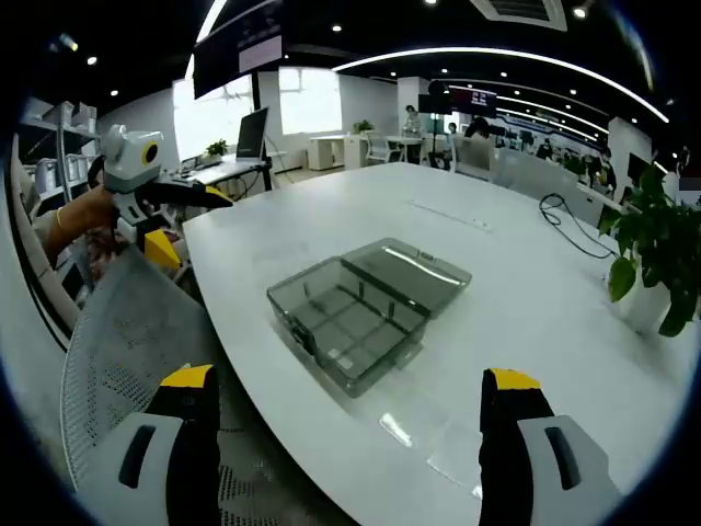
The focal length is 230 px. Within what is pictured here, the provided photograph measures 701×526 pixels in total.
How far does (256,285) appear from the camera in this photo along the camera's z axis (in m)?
0.356

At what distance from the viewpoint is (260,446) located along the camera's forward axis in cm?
16.1

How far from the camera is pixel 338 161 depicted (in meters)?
4.618

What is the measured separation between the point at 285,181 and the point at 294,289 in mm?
4266

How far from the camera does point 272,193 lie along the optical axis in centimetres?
81.0

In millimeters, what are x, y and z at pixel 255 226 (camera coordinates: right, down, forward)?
(-245, -108, 555)

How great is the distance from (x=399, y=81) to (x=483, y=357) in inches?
258.77

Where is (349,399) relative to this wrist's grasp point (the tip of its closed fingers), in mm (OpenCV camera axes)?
(-5, 67, 75)

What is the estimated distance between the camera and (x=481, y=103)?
1861 millimetres

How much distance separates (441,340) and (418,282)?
0.087 metres

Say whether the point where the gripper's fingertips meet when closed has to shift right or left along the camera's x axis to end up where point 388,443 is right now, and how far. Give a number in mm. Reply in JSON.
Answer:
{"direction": "right", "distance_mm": 29}

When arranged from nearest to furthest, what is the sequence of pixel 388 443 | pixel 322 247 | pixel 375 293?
pixel 388 443
pixel 375 293
pixel 322 247

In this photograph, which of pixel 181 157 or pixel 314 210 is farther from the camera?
pixel 181 157

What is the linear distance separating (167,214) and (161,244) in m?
2.408

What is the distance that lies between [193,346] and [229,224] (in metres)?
0.445

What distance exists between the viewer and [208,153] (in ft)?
8.262

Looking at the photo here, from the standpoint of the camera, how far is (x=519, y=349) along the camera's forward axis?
0.224 meters

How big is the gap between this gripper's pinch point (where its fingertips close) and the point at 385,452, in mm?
105

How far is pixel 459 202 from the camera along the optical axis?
659 mm

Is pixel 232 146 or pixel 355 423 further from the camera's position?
pixel 232 146

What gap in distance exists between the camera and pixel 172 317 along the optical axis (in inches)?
9.00

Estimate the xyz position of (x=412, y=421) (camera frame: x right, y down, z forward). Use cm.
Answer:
(5.7, 14.3, 17.6)

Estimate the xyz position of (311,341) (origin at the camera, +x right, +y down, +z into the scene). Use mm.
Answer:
(-38, 70, 210)

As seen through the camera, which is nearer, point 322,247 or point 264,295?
point 264,295

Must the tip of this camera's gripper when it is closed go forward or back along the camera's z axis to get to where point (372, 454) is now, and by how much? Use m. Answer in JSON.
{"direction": "forward", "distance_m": 0.027}

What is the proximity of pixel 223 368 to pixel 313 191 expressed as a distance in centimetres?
67.1

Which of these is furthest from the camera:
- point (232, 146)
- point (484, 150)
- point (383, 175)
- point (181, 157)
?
point (232, 146)
